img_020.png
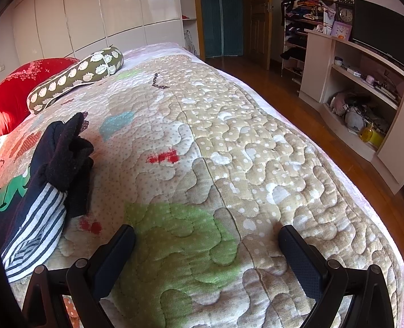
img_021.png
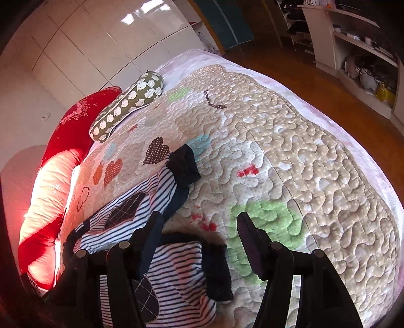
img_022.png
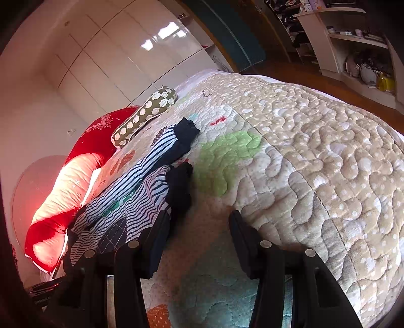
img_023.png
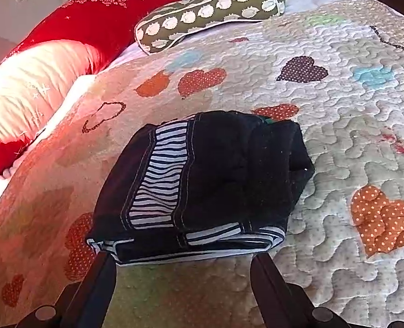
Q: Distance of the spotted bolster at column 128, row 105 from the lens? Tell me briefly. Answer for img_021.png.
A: Roughly 51.9 cm.
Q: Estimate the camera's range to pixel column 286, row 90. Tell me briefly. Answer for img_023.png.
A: Depth: 35.4 cm.
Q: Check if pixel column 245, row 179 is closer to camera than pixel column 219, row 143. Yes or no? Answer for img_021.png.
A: Yes
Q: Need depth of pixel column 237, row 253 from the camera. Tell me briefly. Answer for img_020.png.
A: Somewhere near 8.9 cm.
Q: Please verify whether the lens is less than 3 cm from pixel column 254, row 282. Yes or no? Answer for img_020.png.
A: No
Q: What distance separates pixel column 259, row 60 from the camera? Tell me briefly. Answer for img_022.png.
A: 234.6 cm or so.
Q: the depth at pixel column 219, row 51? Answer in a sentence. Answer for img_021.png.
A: I'd estimate 200.9 cm.
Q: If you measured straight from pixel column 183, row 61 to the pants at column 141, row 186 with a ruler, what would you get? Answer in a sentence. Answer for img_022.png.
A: I'd say 212.3 cm.
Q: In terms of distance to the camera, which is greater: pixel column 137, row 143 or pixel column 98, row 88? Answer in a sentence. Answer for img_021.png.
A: Pixel column 98, row 88 is the more distant one.
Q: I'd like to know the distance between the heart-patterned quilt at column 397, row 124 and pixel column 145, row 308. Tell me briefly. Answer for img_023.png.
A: About 28.7 cm apart.
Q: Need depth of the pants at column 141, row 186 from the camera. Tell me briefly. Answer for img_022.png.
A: Roughly 20.7 cm.
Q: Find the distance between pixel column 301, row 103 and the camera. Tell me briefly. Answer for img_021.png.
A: Roughly 21.4 cm.
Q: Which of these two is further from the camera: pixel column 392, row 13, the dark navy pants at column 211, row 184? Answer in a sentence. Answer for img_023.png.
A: Pixel column 392, row 13 is the farther one.
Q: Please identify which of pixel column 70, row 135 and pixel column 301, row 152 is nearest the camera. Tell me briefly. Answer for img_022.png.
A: Pixel column 301, row 152.
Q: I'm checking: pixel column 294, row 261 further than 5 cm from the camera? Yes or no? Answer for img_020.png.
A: Yes
